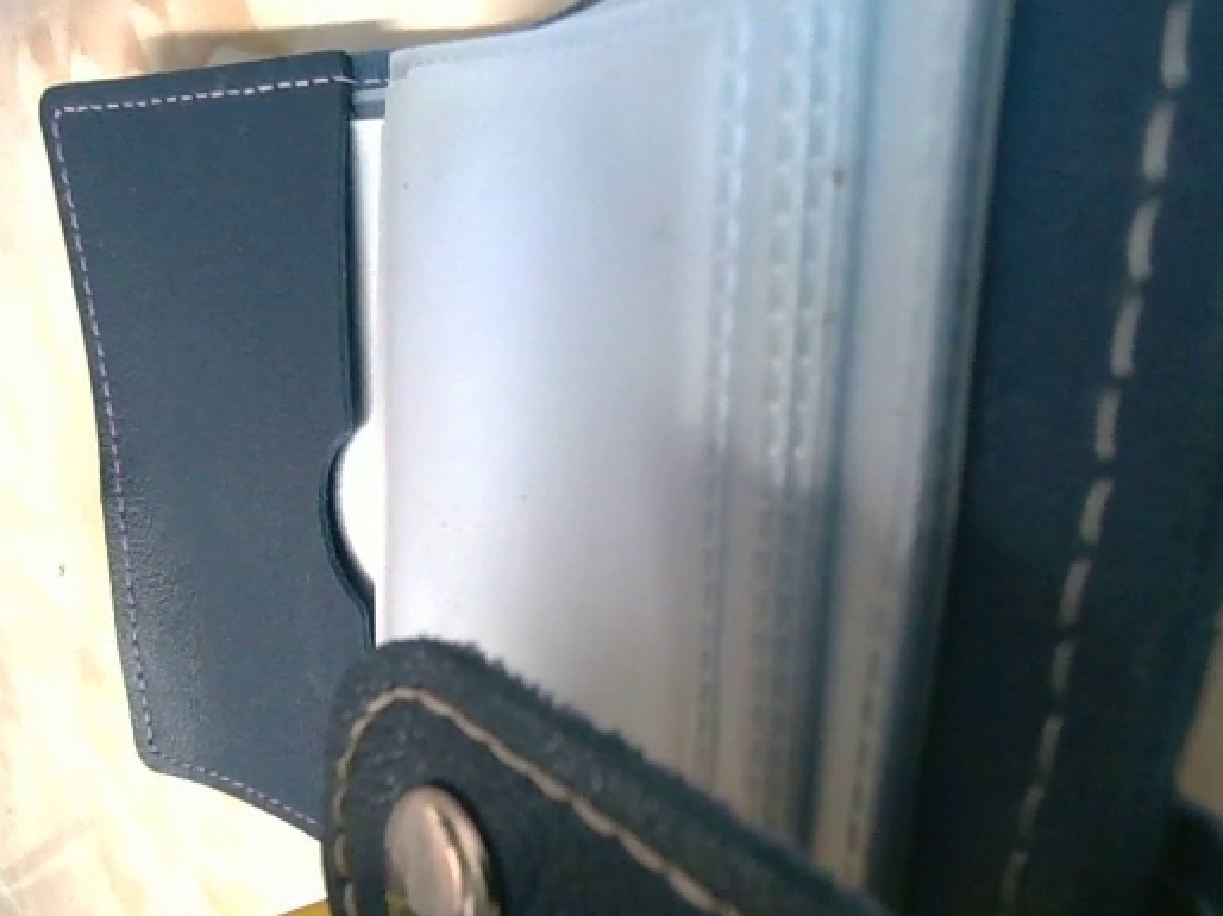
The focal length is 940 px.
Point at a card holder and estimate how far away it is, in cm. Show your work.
Location: (215, 441)
Endpoints: (200, 71), (296, 824)
Span in pixels = sqrt((296 - 200)^2 + (824 - 71)^2) = 759 px
Actual span: about 10.1 cm
Depth = focal length * actual span / span in pixels = 940 * 10.1 / 759 = 12.5 cm
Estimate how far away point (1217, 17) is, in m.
0.04
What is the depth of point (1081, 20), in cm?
4.7
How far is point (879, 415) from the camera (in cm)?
5.6
